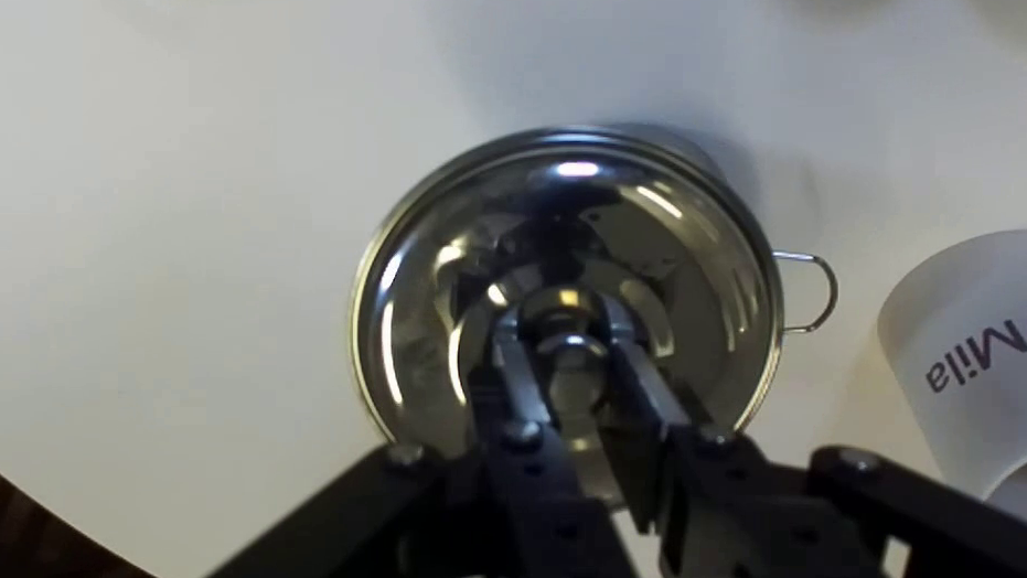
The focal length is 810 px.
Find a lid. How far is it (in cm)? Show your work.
Pixel: (587, 209)
Edges: (353, 306), (774, 265)
Size in the image = sqrt((774 - 353)^2 + (306 - 265)^2) = 423 px
Real size: about 9.8 cm
Distance from the camera = focal length * real size / size in the image = 810 * 9.8 / 423 = 18.8 cm
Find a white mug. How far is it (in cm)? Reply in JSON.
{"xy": [1004, 313], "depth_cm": 27.2}
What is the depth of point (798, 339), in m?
0.357
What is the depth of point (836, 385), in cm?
37.2
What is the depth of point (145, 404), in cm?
43.5
